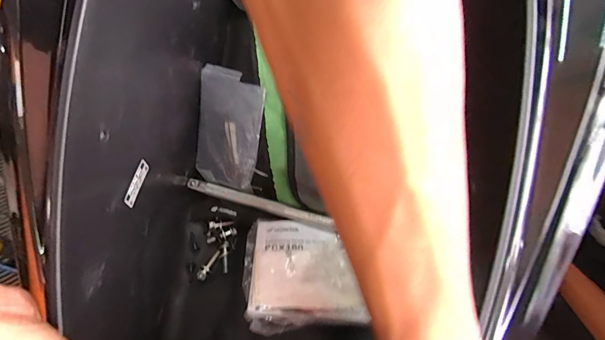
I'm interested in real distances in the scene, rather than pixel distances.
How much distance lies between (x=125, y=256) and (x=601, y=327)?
0.84 metres

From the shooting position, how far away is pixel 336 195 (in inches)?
5.20

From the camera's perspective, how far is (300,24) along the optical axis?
0.11 metres

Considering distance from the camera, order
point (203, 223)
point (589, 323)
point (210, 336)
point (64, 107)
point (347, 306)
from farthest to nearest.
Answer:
1. point (589, 323)
2. point (203, 223)
3. point (210, 336)
4. point (347, 306)
5. point (64, 107)

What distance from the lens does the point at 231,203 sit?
0.41 metres

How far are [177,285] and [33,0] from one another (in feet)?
1.01

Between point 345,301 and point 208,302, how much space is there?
167mm

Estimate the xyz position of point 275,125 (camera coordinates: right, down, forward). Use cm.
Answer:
(-3.0, -4.8, 36.5)

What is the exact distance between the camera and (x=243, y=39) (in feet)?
1.23

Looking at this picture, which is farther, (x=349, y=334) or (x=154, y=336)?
(x=154, y=336)

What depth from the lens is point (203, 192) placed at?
415 mm

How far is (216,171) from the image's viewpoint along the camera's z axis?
16.23 inches

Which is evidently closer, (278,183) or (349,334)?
(349,334)

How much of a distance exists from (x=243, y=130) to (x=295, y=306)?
196 millimetres

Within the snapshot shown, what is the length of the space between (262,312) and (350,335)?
9.4 centimetres

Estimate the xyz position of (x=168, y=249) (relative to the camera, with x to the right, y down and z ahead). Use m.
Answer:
(-0.164, 0.097, 0.410)

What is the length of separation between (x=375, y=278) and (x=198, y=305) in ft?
1.03

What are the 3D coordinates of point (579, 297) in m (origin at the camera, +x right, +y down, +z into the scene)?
(0.538, 0.247, 0.650)

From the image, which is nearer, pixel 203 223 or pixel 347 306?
pixel 347 306

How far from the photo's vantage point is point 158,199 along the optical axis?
0.42 metres

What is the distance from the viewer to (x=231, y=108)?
38.3 cm

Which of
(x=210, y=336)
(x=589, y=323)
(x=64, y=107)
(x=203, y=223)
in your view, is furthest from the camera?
(x=589, y=323)

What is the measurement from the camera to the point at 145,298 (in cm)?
39.2
